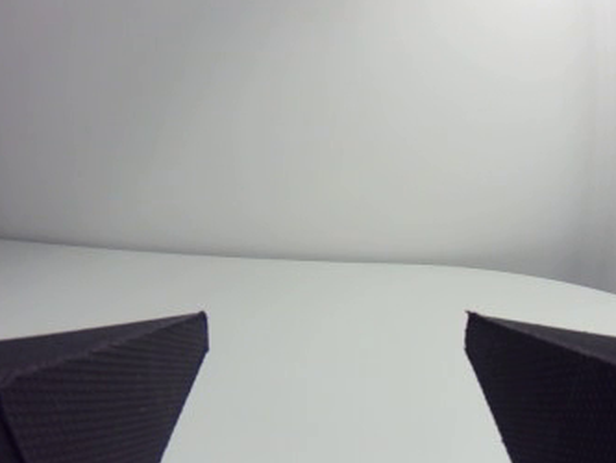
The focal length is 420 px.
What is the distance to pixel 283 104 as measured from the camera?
0.744m

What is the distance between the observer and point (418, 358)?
0.449 meters

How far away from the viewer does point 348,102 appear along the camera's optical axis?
0.733 m

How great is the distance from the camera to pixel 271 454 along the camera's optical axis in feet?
0.998

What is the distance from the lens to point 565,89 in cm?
68.4

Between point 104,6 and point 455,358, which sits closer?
point 455,358

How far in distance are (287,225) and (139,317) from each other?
355mm

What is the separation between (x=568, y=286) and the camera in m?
0.635

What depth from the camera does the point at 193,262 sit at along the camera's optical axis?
767 millimetres

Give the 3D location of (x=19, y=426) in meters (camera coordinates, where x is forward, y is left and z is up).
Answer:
(0.046, 0.042, -0.028)

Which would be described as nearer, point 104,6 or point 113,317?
point 113,317

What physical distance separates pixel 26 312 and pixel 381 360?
1.651ft

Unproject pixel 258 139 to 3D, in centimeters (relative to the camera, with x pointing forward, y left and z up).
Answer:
(76.5, 9.4, 16.8)

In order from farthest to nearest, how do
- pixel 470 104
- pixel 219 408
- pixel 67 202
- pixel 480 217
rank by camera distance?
pixel 67 202 > pixel 480 217 > pixel 470 104 > pixel 219 408

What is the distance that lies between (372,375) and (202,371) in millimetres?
179

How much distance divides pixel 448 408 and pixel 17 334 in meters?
0.524

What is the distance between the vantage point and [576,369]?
0.061 metres

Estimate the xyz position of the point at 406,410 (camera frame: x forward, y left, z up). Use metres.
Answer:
(0.359, -0.088, -0.167)

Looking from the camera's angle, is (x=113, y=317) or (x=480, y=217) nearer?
(x=113, y=317)

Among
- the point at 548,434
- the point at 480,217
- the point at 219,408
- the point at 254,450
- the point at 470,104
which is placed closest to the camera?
the point at 548,434

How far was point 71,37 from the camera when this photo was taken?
28.95 inches

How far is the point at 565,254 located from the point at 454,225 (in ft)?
0.885

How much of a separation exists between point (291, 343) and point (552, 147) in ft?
2.048
